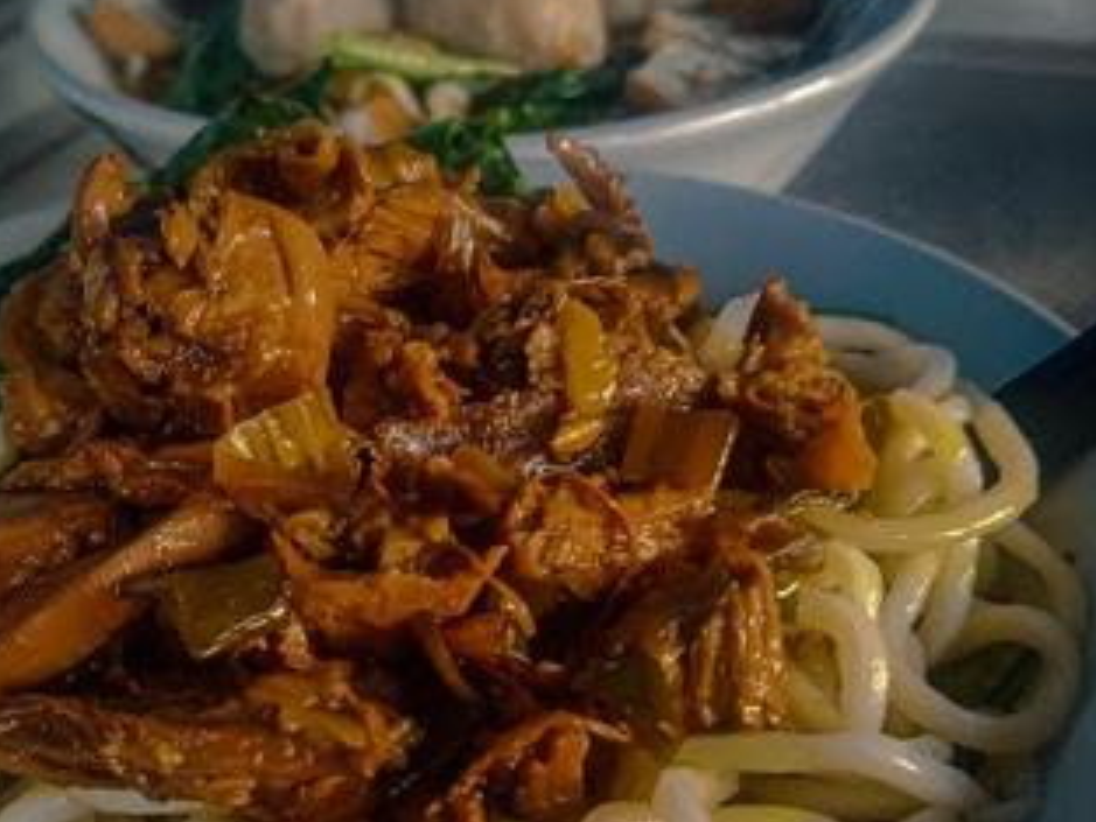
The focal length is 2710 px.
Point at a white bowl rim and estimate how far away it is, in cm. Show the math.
Pixel: (530, 145)
Edge pixels: (26, 19), (929, 19)
Size in the image = 929 - 26 = 903 px
Real size: about 16.4 cm
Depth = focal length * real size / size in the image = 2710 * 16.4 / 903 = 49.2 cm
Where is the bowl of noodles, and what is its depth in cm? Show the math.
Pixel: (498, 12)
Edge pixels: (29, 19), (933, 5)
Size in the image = sqrt((933 - 29)^2 + (19 - 5)^2) = 904 px
Real size: about 18.3 cm
Depth = focal length * real size / size in the image = 2710 * 18.3 / 904 = 54.9 cm
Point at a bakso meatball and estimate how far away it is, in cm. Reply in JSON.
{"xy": [509, 1], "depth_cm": 54.3}
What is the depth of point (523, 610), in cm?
36.1
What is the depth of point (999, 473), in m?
0.396
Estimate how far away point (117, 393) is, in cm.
37.2
